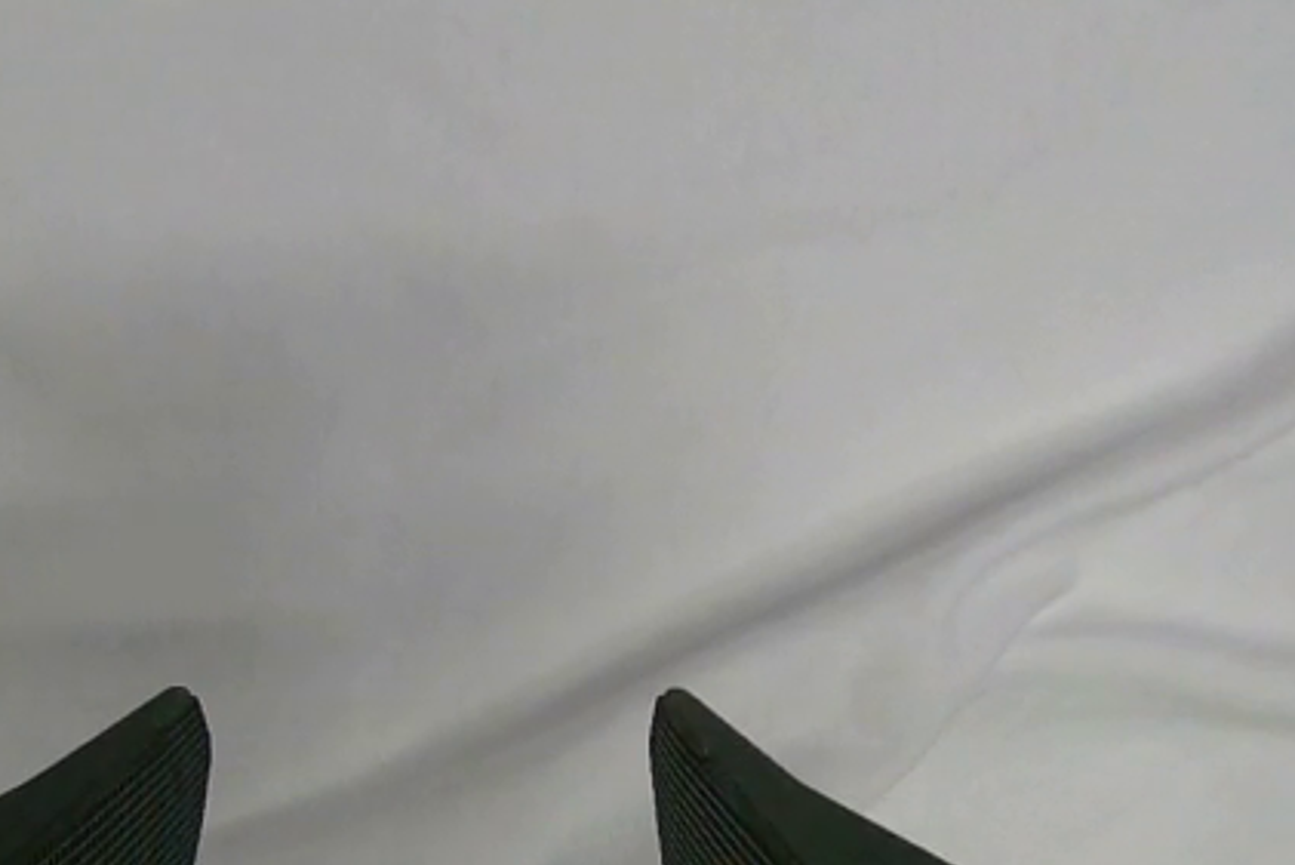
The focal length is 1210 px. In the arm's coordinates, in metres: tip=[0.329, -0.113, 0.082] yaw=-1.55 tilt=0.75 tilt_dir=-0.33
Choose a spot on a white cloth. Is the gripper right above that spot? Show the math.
White cloth: pixel (435, 287)
Where the gripper would land: (318, 604)
Offset right in the picture ≈ 0.022 m
Offset up in the picture ≈ 0.055 m
Picture right, in the arm's axes = (cos(yaw), sin(yaw)) = (cos(-1.55), sin(-1.55)) = (0.021, -1.000)
Picture up, in the arm's axes = (-sin(yaw), cos(yaw)) = (1.000, 0.021)
Move = offset right * picture right + offset up * picture up = 0.022 * (0.021, -1.000) + 0.055 * (1.000, 0.021) = (0.055, -0.021) m
New position = tip + move = (0.329, -0.113) + (0.055, -0.021) = (0.384, -0.134) m
Distance to move = sqrt(0.055^2 + (-0.021)^2) = 0.059 m
Lined up (within 0.02 m)? 0.059 >= 0.02, so no
